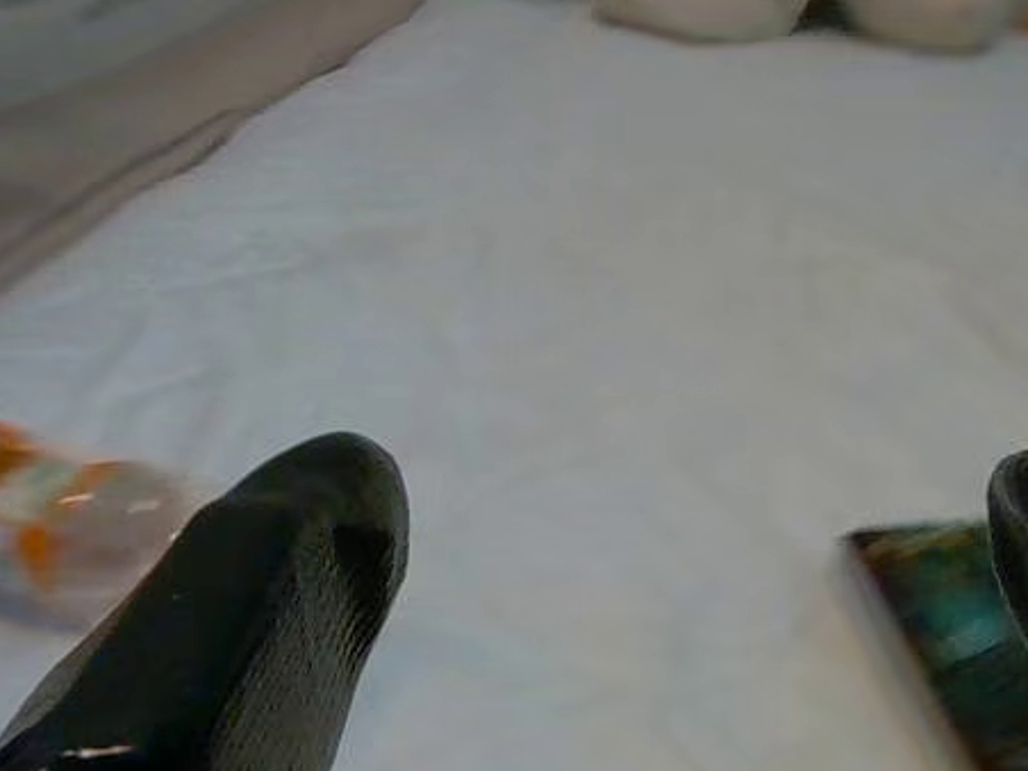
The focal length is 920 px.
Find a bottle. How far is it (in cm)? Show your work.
Location: (28, 506)
Edge pixels: (2, 614), (53, 448)
Apparent size = √((53 - 2)² + (614 - 448)²) = 174 px
Physical size ≈ 5.7 cm
Depth = focal length × physical size / apparent size = 920 × 5.7 / 174 = 30.1 cm
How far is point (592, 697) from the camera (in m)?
0.293
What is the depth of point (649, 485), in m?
0.383
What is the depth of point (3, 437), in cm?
33.0
